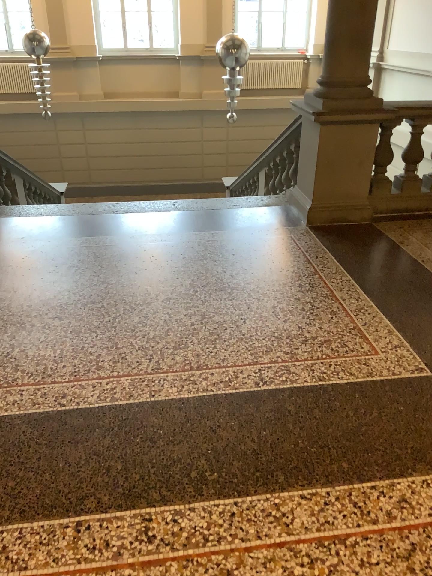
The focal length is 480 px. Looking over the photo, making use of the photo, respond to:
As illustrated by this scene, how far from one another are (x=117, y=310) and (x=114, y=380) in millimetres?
631

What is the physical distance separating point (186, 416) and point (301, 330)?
0.88 metres

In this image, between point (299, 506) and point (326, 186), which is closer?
point (299, 506)

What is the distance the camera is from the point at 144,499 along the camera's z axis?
1656 millimetres

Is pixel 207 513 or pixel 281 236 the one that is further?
pixel 281 236

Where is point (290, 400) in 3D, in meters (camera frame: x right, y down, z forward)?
(0.33, 0.52, 2.11)

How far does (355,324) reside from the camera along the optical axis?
2.66m

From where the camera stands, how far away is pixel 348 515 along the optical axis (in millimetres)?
1614

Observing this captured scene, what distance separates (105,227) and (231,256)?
3.94 feet

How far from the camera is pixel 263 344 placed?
8.16ft

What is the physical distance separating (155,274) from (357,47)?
7.44 feet

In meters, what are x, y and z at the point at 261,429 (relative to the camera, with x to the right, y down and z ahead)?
(0.19, 0.60, 1.95)

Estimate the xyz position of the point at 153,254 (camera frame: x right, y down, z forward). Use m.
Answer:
(-0.45, -0.20, 3.49)

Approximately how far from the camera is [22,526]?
1.57 meters

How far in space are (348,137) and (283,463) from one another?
280cm

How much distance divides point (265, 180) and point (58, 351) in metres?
3.04

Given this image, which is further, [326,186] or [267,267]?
[326,186]

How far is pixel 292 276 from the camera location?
10.4ft

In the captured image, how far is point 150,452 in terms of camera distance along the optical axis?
184 centimetres

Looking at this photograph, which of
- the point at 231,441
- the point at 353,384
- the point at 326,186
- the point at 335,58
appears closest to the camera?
the point at 231,441

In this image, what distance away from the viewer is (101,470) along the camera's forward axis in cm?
176

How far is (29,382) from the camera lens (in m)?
2.21

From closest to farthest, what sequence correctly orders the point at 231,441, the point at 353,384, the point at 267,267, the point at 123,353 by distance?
1. the point at 231,441
2. the point at 353,384
3. the point at 123,353
4. the point at 267,267
